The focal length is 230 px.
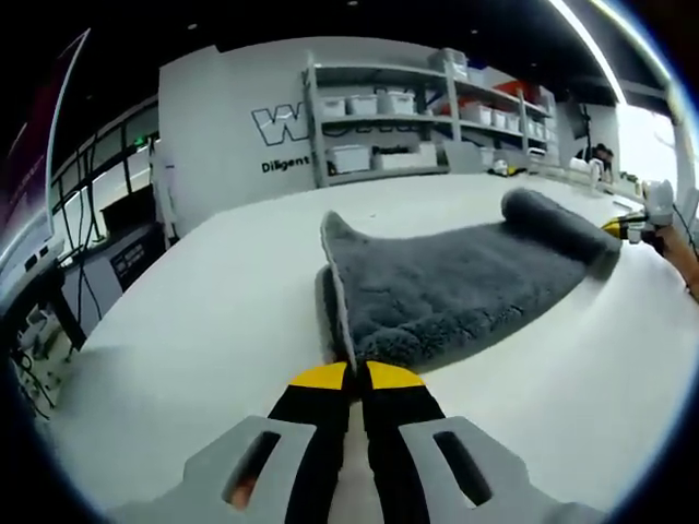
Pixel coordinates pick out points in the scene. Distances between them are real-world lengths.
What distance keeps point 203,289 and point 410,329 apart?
0.812 feet

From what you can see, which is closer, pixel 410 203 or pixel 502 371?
pixel 502 371

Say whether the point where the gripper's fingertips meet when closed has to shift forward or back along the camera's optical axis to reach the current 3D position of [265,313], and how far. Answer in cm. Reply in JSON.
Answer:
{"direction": "forward", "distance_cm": 6.6}

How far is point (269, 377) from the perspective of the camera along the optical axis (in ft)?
0.419

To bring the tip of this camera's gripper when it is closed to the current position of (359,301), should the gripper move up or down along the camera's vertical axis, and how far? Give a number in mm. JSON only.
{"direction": "up", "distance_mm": 21}

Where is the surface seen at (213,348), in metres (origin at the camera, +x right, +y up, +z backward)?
(-0.113, -0.070, -0.151)

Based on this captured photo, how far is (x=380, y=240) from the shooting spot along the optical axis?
0.270m

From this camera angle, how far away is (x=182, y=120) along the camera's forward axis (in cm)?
162.2

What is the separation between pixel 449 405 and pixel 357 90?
2.991m

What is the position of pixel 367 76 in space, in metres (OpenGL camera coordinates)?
(0.145, 2.037, -1.964)

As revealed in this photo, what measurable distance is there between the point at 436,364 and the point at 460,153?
2.396 m

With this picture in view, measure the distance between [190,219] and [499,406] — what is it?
2775 millimetres

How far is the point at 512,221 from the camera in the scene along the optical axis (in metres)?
0.285

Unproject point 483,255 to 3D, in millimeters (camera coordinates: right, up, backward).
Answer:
(127, 5, -203)

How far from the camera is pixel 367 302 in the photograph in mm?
163

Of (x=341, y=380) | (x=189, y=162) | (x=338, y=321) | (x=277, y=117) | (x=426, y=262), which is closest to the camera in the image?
(x=341, y=380)

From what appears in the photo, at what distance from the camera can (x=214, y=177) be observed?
205.4 centimetres

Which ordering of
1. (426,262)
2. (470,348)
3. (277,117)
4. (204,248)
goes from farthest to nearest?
(277,117) → (204,248) → (426,262) → (470,348)

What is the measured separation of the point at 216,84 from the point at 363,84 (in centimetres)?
171.8

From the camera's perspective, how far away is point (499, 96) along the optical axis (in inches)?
85.16

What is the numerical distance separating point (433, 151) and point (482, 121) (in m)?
0.885

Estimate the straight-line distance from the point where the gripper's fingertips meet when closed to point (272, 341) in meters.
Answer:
0.069

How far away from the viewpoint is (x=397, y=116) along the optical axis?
187.8cm

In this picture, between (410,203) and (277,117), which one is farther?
(277,117)

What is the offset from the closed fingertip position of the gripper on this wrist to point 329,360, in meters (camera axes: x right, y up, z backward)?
(-0.013, -0.011, -0.009)

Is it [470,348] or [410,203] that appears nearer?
[470,348]

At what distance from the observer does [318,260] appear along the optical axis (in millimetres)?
277
